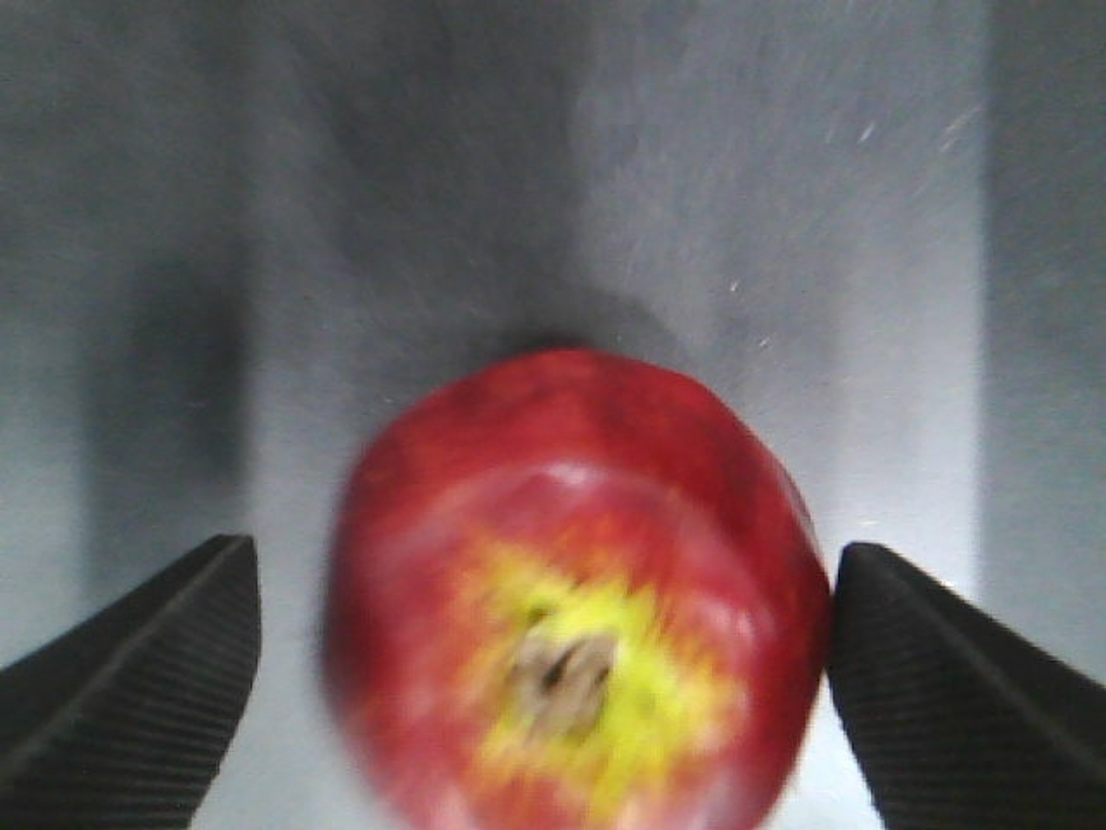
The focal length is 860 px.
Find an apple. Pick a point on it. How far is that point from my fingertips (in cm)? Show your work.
Where the fingertips would meet: pixel (558, 602), depth ~ 12.0 cm
Apple: pixel (578, 606), depth ~ 10.2 cm
Ahead = object depth - fingertip depth = 10.2 - 12.0 = -1.8 cm
Right of the fingertips ~ 0.2 cm
Down from the fingertips ~ -0.4 cm
Straight-line distance = sqrt(ahead**2 + right**2 + down**2) = sqrt((-1.8)**2 + 0.2**2 + (-0.4)**2) = 1.9 cm
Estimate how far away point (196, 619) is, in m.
0.095
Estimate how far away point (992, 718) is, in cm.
8.1
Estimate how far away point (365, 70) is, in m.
0.173
